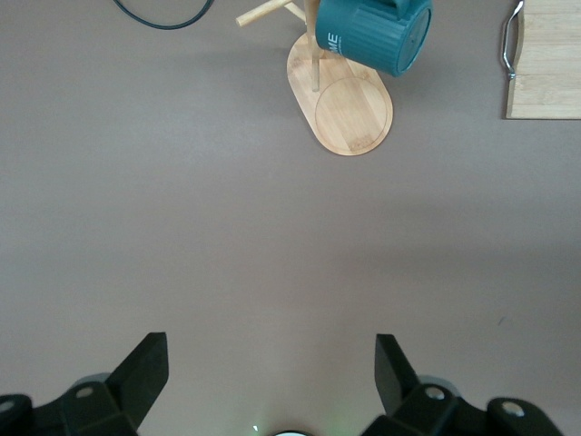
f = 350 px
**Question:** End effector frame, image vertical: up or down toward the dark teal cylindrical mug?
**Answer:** It's up.

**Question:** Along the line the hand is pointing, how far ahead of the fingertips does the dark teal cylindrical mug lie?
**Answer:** About 20.5 cm along the axis.

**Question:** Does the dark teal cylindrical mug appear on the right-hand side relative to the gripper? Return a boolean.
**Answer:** true

